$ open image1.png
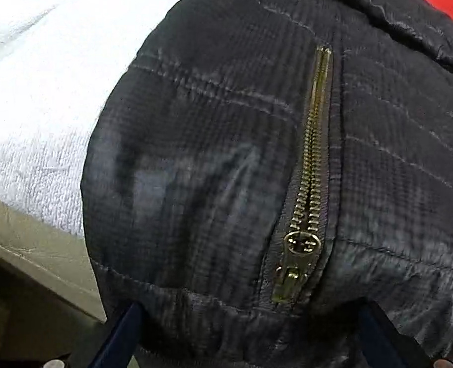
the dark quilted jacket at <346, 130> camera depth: 12.1 cm.
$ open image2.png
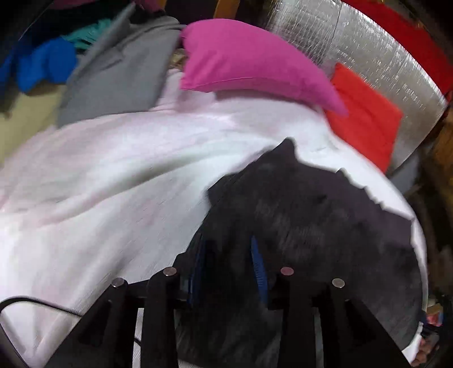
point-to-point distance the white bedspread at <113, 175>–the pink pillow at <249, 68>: 30.1 cm.
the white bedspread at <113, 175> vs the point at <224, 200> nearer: The point at <224, 200>.
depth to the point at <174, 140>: 27.6 cm.
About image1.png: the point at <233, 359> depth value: 10.3 cm.
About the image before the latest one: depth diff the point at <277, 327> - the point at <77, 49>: -4.7 cm.
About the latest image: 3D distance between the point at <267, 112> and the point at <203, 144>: 21.3 cm.
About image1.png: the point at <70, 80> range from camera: 13.4 cm.
